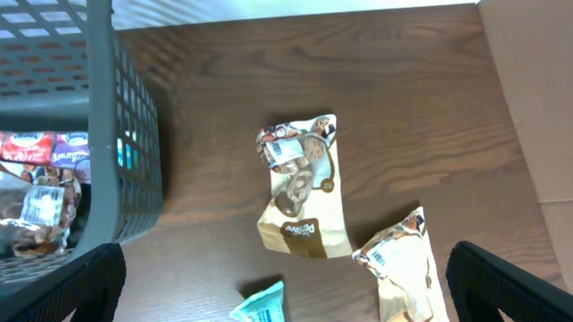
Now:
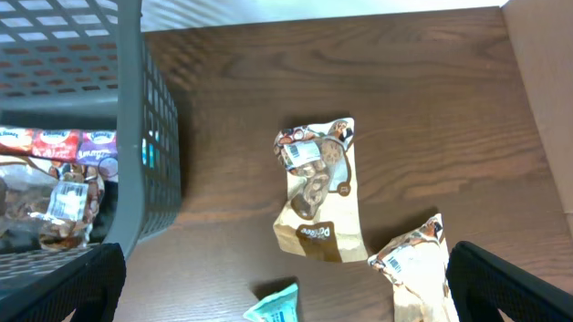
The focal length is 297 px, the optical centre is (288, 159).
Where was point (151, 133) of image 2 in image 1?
[128, 133]
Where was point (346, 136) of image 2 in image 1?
[328, 132]
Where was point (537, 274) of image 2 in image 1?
[515, 262]
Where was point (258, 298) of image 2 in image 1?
[244, 297]
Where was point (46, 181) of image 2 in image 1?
[18, 186]
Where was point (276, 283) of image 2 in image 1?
[261, 281]
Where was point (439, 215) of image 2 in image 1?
[421, 208]
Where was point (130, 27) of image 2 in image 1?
[100, 24]
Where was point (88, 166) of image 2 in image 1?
[63, 169]
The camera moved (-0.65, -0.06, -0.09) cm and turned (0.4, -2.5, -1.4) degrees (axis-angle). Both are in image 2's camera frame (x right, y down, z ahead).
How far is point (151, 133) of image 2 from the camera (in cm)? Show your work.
In image 1: (128, 133)
Lens distortion: small
Without the rotation = (128, 133) rotated by (-0.4, 2.5, 1.4) degrees = (145, 132)
Disparity in x = 145 − 151 = -6 px, too small to triangulate
Depth by eye ≈ 30.7 cm
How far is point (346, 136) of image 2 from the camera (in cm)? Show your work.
In image 1: (328, 132)
Lens distortion: small
Without the rotation = (328, 132) rotated by (-0.4, 2.5, 1.4) degrees = (342, 135)
Disparity in x = 342 − 346 = -4 px, too small to triangulate
Depth by eye ≈ 49.4 cm
